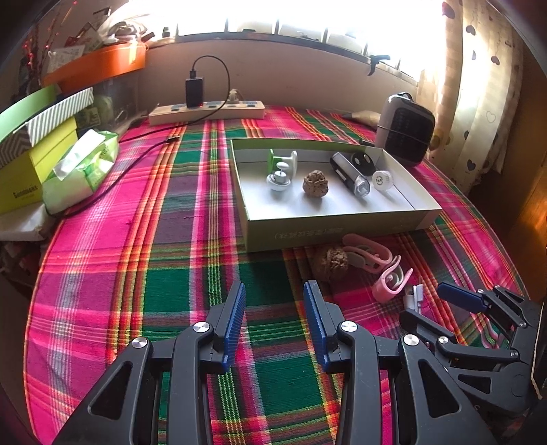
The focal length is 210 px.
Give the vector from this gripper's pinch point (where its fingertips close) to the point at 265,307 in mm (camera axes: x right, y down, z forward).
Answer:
(-5, 17, 10)

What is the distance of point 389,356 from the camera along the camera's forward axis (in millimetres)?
62

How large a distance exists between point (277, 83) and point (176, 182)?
1.506ft

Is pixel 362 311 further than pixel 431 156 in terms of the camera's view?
No

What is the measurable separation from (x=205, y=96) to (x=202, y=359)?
2.009ft

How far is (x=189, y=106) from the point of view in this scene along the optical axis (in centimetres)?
36.8

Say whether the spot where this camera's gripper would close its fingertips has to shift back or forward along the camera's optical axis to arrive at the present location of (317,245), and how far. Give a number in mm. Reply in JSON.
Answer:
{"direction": "forward", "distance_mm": 52}

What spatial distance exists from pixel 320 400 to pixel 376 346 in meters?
0.071

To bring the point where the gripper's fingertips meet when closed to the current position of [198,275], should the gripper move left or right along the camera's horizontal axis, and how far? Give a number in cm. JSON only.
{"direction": "left", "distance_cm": 5.6}

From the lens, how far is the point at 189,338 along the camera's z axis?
70mm

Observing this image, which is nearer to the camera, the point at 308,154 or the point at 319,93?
the point at 308,154

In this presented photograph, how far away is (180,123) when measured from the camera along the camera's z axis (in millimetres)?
363

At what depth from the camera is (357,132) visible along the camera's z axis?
446 millimetres

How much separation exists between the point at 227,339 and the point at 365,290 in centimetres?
12.6

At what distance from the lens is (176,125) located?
1.167ft

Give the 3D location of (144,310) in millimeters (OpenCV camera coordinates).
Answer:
(-92, 56, 123)

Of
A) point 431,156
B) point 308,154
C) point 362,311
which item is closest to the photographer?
point 362,311

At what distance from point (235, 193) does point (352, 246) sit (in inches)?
4.74

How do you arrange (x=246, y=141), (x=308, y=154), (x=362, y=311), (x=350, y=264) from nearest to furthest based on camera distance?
(x=362, y=311)
(x=350, y=264)
(x=246, y=141)
(x=308, y=154)

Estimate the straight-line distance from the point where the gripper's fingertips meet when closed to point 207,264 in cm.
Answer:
5.9

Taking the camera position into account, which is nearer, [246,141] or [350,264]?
[350,264]

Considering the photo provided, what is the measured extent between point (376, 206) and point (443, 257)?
0.111m

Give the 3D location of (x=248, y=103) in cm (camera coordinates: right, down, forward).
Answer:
(-5.6, -29.2, 40.9)

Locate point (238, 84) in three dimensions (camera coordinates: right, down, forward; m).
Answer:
(-0.096, -0.407, 0.470)

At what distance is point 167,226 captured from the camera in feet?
0.585

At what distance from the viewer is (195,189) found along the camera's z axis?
0.720ft

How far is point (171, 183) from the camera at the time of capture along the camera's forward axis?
8.68 inches
